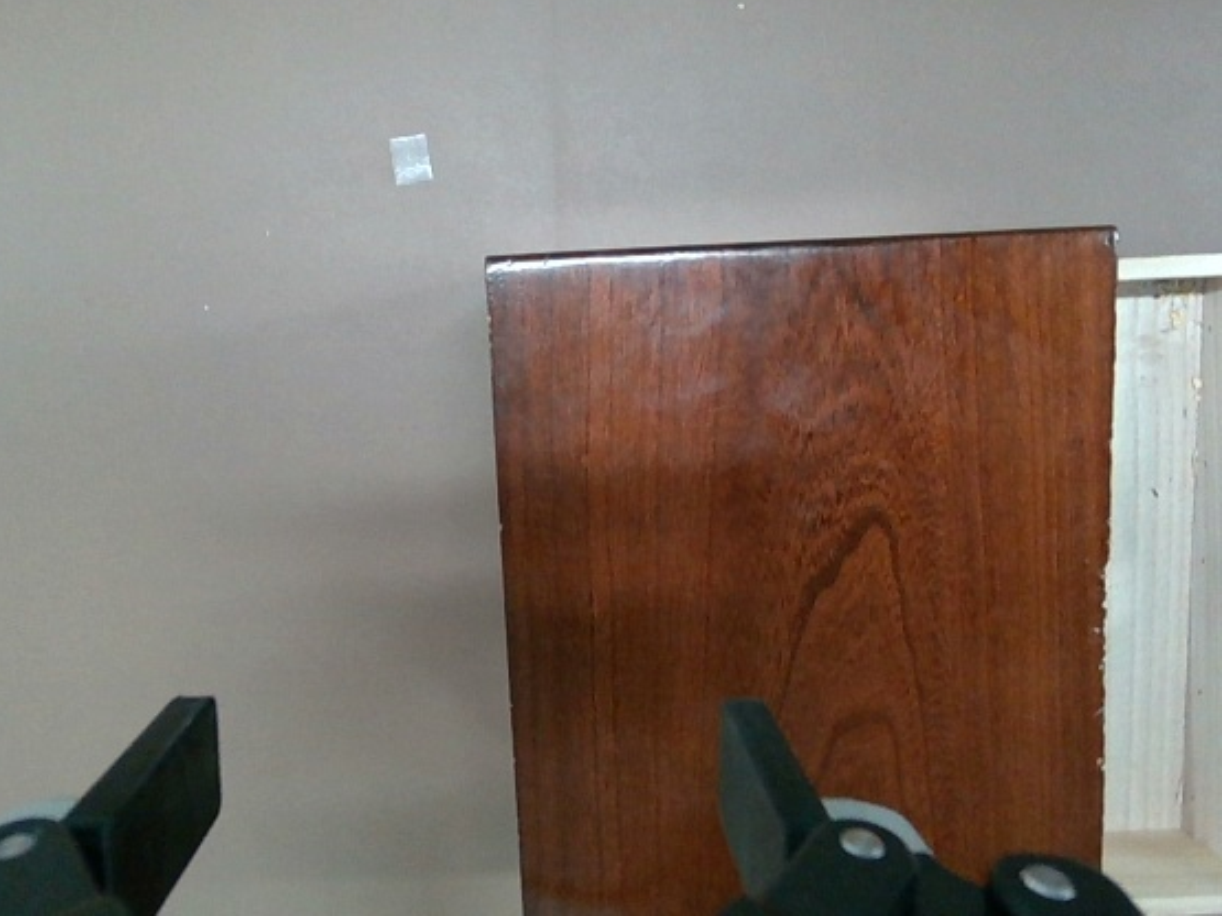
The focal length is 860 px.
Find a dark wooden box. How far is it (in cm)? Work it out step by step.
Position in the image: (804, 564)
Edge pixels: (504, 584), (1103, 572)
Apparent size = sqrt((1103 - 504)**2 + (584 - 572)**2) = 599 px
True size ~ 25.2 cm
Depth = focal length * true size / apparent size = 860 * 25.2 / 599 = 36.2 cm
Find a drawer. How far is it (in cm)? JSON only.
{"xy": [1157, 564], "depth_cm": 44.7}
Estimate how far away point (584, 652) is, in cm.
36.5
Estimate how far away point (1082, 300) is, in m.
0.344
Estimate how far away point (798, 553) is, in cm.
35.8
